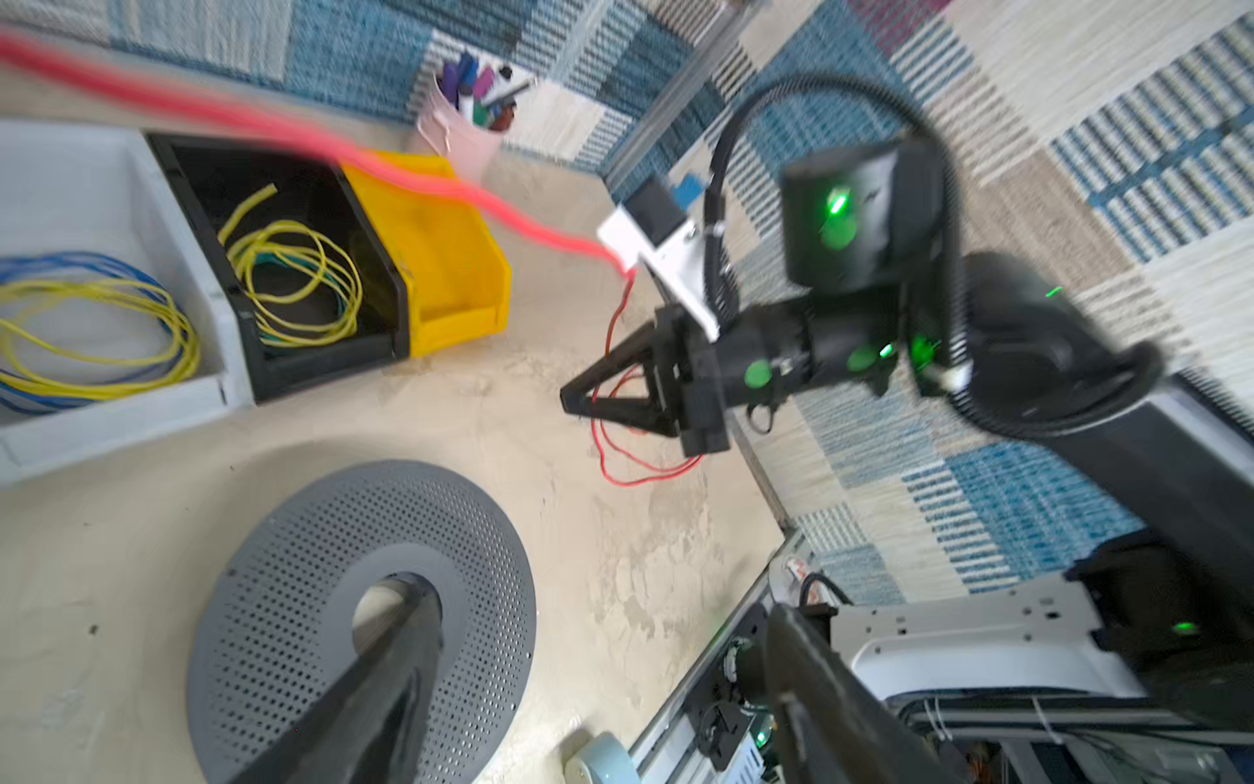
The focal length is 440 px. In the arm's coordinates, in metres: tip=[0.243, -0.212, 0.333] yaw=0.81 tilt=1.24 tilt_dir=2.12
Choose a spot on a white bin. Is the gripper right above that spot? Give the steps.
White bin: at (85, 191)
Going straight down, the gripper lands at: (310, 725)
Error right in the picture ≈ -0.245 m
Error up in the picture ≈ 0.262 m
Picture right, in the arm's axes = (cos(yaw), sin(yaw)) = (cos(0.81), sin(0.81)) = (0.689, 0.724)
Picture up, in the arm's axes = (-sin(yaw), cos(yaw)) = (-0.724, 0.689)
Move = error right × picture right + error up × picture up = -0.245 × (0.689, 0.724) + 0.262 × (-0.724, 0.689) = (-0.358, 0.003) m
New position = tip + move = (0.243, -0.212) + (-0.358, 0.003) = (-0.115, -0.209) m
Length of the move = √((-0.358)² + 0.003²) = 0.358 m
Lined up (within 0.02 m)? 0.358 ≥ 0.02, so no
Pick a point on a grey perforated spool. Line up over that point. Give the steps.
Grey perforated spool: at (376, 521)
Going straight down, the gripper lands at: (310, 725)
Error right in the picture ≈ -0.010 m (measured parallel to the ground, though from here the point appears right of the landing spot)
Error up in the picture ≈ 0.101 m
Picture right, in the arm's axes = (cos(yaw), sin(yaw)) = (cos(0.81), sin(0.81)) = (0.689, 0.724)
Picture up, in the arm's axes = (-sin(yaw), cos(yaw)) = (-0.724, 0.689)
Move = error right × picture right + error up × picture up = -0.010 × (0.689, 0.724) + 0.101 × (-0.724, 0.689) = (-0.080, 0.062) m
New position = tip + move = (0.243, -0.212) + (-0.080, 0.062) = (0.163, -0.150) m
Length of the move = √((-0.080)² + 0.062²) = 0.101 m
Lined up already (within 0.02 m)? 0.101 ≥ 0.02, so no
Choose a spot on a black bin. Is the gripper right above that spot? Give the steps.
Black bin: at (215, 170)
Going straight down, the gripper lands at: (310, 725)
Error right in the picture ≈ -0.195 m
Error up in the picture ≈ 0.311 m
Picture right, in the arm's axes = (cos(yaw), sin(yaw)) = (cos(0.81), sin(0.81)) = (0.689, 0.724)
Picture up, in the arm's axes = (-sin(yaw), cos(yaw)) = (-0.724, 0.689)
Move = error right × picture right + error up × picture up = -0.195 × (0.689, 0.724) + 0.311 × (-0.724, 0.689) = (-0.360, 0.073) m
New position = tip + move = (0.243, -0.212) + (-0.360, 0.073) = (-0.117, -0.139) m
Length of the move = √((-0.360)² + 0.073²) = 0.367 m
Lined up (within 0.02 m)? 0.367 ≥ 0.02, so no
